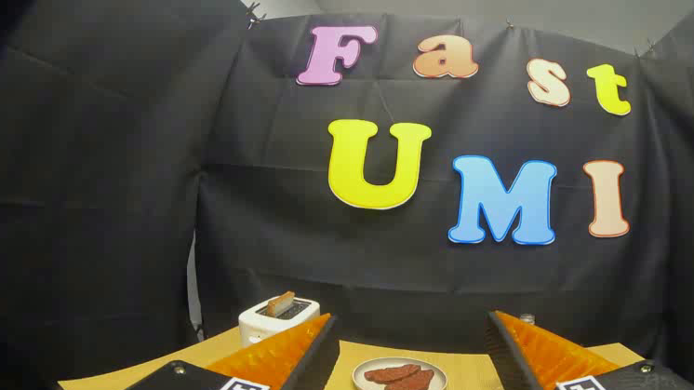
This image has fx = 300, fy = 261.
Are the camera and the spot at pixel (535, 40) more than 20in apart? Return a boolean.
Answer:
true
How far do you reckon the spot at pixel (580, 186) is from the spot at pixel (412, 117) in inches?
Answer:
roughly 24.4in
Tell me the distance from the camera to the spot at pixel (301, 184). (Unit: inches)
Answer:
roughly 37.0in
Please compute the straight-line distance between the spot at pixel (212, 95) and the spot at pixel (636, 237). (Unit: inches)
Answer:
roughly 64.2in
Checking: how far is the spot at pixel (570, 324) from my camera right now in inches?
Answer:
roughly 27.1in
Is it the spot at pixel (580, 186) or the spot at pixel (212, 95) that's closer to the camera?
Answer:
the spot at pixel (580, 186)
